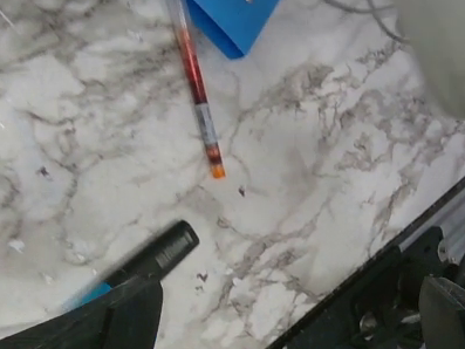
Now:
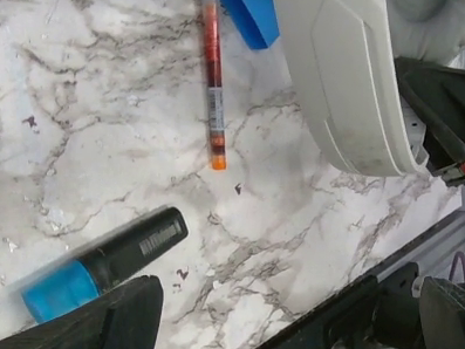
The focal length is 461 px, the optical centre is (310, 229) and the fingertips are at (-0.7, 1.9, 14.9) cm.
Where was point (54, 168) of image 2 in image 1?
[70, 207]
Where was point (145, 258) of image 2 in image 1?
[163, 269]
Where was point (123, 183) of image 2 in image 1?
[133, 207]
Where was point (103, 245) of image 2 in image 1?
[125, 265]
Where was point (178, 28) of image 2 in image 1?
[158, 58]
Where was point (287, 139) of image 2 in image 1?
[282, 136]
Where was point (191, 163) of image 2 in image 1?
[192, 177]
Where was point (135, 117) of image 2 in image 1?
[132, 147]
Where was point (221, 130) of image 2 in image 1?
[215, 142]
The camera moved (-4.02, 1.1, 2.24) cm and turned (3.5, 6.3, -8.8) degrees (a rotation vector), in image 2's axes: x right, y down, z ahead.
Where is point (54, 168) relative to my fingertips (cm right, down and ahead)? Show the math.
Same point in image 1: (70, 207)
Lens distortion: small
With the camera's turn undone = (70, 207) rotated by (-3.5, -6.3, 8.8) degrees = (7, 192)
Shift in x = 7 - 54 = -47 px
Pixels from centre = 7 - 310 = -303 px
Depth = (focal length * move right - pixels from centre * move ahead) / shift = (461 * (-4.02) - (-303) * 2.24) / (-47) = (-1853.22 - (-678.72)) / (-47) = -1174.5 / (-47) = 25.0 cm
Right of the camera ~ -14.1 cm
Down from the camera ~ -3.3 cm
From the fingertips = (right, down, depth) - fingertips = (-14.1, -3.3, 25.0) - (-0.7, 1.9, 14.9) = (-13.4, -5.2, 10.1) cm
Between the fingers? no
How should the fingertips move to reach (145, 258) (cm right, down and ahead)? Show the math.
Same point in image 1: (163, 269)
Lens distortion: small
With the camera's turn undone = (163, 269) rotated by (-3.5, -6.3, 8.8) degrees = (97, 272)
Shift in x = 97 - 145 = -48 px
Pixels from centre = 97 - 310 = -213 px
Depth = (focal length * move right - pixels from centre * move ahead) / shift = (461 * (-4.02) - (-213) * 2.24) / (-48) = (-1853.22 - (-477.12)) / (-48) = -1376.1 / (-48) = 28.7 cm
Right of the camera = (x - centre x) * depth / focal length = (145 - 310) * 28.7 / 461 = -10.3 cm
Down from the camera = (y - centre y) * depth / focal length = (258 - 229) * 28.7 / 461 = 1.8 cm
From the fingertips = (right, down, depth) - fingertips = (-10.3, 1.8, 28.7) - (-0.7, 1.9, 14.9) = (-9.6, -0.1, 13.8) cm
Between the fingers? no
